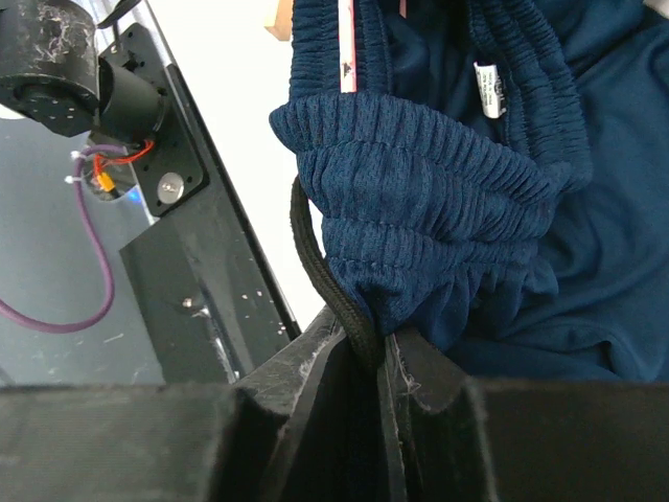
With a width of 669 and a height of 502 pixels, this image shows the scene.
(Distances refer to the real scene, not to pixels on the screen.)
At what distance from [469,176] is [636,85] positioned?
18.8cm

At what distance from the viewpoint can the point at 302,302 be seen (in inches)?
14.36

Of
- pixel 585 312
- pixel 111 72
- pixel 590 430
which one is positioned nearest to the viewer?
pixel 590 430

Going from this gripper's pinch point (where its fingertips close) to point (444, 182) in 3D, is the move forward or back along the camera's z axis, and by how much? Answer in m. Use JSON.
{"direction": "back", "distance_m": 0.024}

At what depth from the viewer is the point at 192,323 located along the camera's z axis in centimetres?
40.7

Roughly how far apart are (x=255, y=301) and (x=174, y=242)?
0.10 metres

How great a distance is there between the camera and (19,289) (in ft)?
1.69

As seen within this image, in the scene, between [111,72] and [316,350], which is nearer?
[316,350]

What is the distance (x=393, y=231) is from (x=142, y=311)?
37.6 centimetres

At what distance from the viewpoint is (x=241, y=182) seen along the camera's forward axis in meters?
0.40

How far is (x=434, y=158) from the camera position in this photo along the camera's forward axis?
0.12 m

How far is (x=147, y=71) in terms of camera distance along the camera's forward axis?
0.46m

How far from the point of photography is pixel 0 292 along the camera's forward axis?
52.9cm

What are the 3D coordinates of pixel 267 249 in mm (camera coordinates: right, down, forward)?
(-55, -1, 383)

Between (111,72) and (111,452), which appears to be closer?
(111,452)

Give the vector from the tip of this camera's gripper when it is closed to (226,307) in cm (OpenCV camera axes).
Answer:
(-10.1, 3.1, 24.4)

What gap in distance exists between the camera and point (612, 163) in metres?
0.25

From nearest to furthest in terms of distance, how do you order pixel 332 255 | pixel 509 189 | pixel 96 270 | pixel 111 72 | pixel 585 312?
1. pixel 332 255
2. pixel 509 189
3. pixel 585 312
4. pixel 111 72
5. pixel 96 270

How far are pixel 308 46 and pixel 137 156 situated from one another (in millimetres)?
348

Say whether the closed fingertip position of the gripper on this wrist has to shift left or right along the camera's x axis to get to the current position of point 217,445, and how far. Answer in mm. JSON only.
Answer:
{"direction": "left", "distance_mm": 18}

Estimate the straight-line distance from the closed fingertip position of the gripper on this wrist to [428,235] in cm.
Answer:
3.6

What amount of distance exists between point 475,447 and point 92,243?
50.8cm

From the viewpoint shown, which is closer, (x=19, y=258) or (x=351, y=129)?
(x=351, y=129)

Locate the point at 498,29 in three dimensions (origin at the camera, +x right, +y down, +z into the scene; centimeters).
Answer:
(9.3, -12.6, 24.7)

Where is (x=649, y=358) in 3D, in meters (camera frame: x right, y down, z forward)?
(0.176, 0.060, 0.237)

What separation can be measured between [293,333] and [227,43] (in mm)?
273

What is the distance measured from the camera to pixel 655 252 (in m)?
0.24
